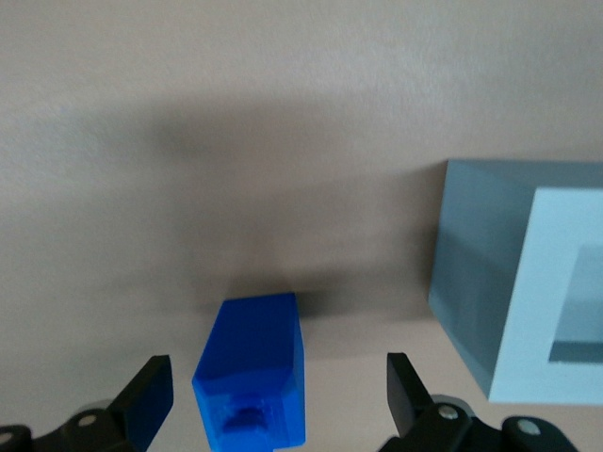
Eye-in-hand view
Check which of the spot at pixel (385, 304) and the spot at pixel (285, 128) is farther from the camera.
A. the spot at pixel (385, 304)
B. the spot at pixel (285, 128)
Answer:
A. the spot at pixel (385, 304)
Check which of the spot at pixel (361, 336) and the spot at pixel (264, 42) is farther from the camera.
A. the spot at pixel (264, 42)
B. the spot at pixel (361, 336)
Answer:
B. the spot at pixel (361, 336)
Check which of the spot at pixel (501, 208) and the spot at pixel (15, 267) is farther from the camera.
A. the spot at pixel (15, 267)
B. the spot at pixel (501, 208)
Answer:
A. the spot at pixel (15, 267)
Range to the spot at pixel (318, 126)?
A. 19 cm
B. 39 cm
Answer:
A. 19 cm
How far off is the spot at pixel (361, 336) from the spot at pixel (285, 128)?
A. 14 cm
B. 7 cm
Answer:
A. 14 cm
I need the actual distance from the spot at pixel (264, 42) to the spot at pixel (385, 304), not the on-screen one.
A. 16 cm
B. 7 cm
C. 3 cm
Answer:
A. 16 cm
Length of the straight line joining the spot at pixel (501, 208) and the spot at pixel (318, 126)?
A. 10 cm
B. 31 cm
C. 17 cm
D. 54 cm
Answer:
A. 10 cm
